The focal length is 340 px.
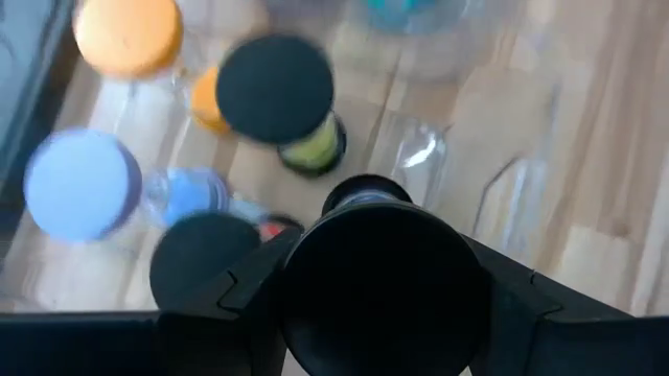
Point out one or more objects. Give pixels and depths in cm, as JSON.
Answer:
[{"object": "orange cap", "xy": [124, 33], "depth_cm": 13.6}, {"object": "black round disc", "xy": [382, 277], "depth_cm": 7.4}, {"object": "lavender cap", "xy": [81, 183], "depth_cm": 13.0}]

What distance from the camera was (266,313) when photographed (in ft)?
0.24

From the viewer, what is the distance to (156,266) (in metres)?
0.13

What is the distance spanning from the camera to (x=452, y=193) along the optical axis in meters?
0.22

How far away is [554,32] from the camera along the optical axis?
225 millimetres

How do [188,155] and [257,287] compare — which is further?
[188,155]

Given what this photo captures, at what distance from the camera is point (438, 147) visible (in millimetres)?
224

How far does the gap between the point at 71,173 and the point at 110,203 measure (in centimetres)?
2.0

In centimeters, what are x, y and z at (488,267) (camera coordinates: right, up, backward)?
(3.5, -1.8, -7.7)

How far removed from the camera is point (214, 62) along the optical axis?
0.24m

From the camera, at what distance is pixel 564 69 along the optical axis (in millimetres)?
222

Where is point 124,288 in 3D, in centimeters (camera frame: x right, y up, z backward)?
(-14.7, -6.8, -23.3)

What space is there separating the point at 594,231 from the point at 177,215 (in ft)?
0.84

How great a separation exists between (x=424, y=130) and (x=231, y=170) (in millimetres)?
135

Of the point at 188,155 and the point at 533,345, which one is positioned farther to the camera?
the point at 188,155

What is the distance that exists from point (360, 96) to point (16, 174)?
24.6 cm

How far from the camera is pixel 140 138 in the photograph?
0.796 feet
